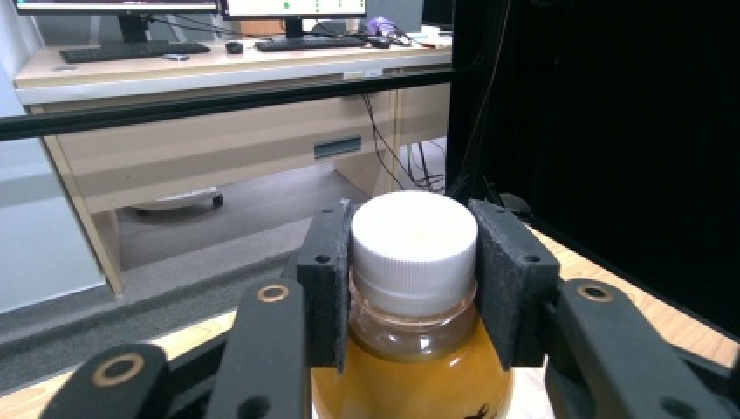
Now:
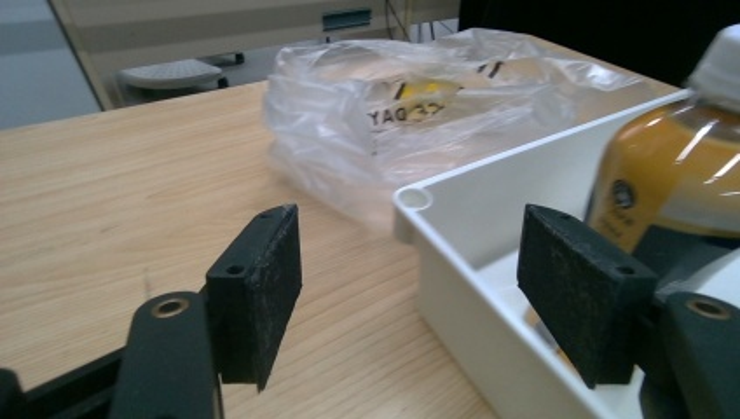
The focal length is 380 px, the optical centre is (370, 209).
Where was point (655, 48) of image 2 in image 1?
[635, 179]
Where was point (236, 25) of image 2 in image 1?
[230, 160]
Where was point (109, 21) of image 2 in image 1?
[106, 168]
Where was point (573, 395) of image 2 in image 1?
out of view
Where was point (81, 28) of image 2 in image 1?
[78, 176]
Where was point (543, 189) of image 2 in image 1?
out of view
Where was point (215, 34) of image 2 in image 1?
[209, 169]
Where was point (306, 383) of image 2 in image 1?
out of view
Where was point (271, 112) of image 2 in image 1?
out of view
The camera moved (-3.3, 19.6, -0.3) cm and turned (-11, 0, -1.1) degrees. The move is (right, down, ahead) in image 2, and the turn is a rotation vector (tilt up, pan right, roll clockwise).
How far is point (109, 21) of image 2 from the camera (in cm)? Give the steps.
Same point in image 1: (106, 168)
Lens distortion: small
With the camera's turn undone = (106, 168) rotated by (11, 0, 1.1) degrees = (97, 86)
Shift in y = 86 - 21 = 65 px
Pixels from centre = 86 - 209 = -123 px
Depth = (focal length * move down - pixels from centre * move ahead) / shift = (380 * 19.6 - (-123) * (-0.3)) / 65 = (7448 - 36.9) / 65 = 7411.1 / 65 = 114.0 cm
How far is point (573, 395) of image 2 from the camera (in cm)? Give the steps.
Same point in image 1: out of view, so can't triangulate
Depth by eye: about 12.5 cm
